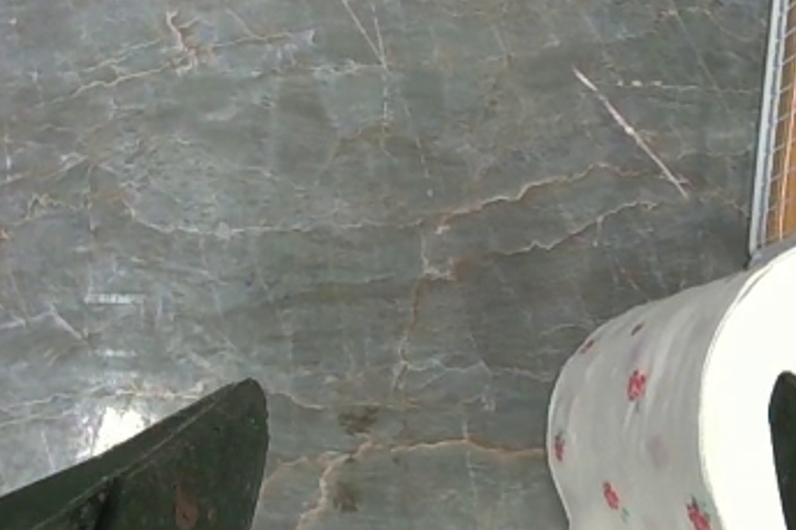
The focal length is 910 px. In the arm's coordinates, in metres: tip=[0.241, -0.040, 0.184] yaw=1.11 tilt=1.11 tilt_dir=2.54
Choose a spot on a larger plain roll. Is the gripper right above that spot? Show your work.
Larger plain roll: at (660, 429)
Where the gripper would land: (379, 443)
Error right in the image ≈ 0.064 m
Error up in the image ≈ 0.000 m
Image right, in the arm's axes = (cos(yaw), sin(yaw)) = (cos(1.11), sin(1.11)) = (0.445, 0.896)
Image up, in the arm's axes = (-sin(yaw), cos(yaw)) = (-0.896, 0.445)
Move = error right × image right + error up × image up = 0.064 × (0.445, 0.896) + 0.000 × (-0.896, 0.445) = (0.028, 0.057) m
Target = tip + move = (0.241, -0.040) + (0.028, 0.057) = (0.269, 0.017) m
Distance to move = √(0.028² + 0.057²) = 0.064 m
Lined up (within 0.02 m)? 0.064 ≥ 0.02, so no
